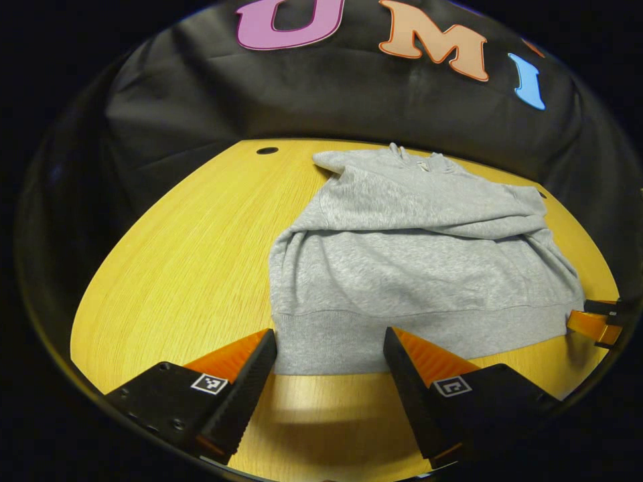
**Question:** Roughly how far is the worktop at 173,267 from the surface at 277,124 in the actual scene?
1) 51.5 cm
2) 99.0 cm
3) 365.4 cm
4) 190.2 cm
**Answer:** 1

**Question:** Roughly how far is the surface at 333,365 from the surface at 379,281 in the actual scene?
1) 19.7 cm
2) 9.0 cm
**Answer:** 2

**Question:** Roughly how far is the garment at 415,267 from the surface at 445,284 in the actual scene?
1) 2.2 cm
2) 3.5 cm
**Answer:** 2

**Question:** Roughly how far is the surface at 352,122 from the surface at 219,137 in the actual scene?
1) 81.5 cm
2) 39.6 cm
**Answer:** 2

**Question:** Estimate depth: the garment at 415,267.
1) 40.5 cm
2) 19.3 cm
**Answer:** 2

**Question:** From the camera's point of view, is the surface at 445,284 more than 7 cm away?
1) No
2) Yes
**Answer:** 2

**Question:** depth of the surface at 352,122 relative to the surface at 379,281, how much more
1) 30.5 cm
2) 15.4 cm
**Answer:** 1

**Question:** the depth at the worktop at 173,267?
1) 19.9 cm
2) 9.1 cm
3) 43.5 cm
**Answer:** 1

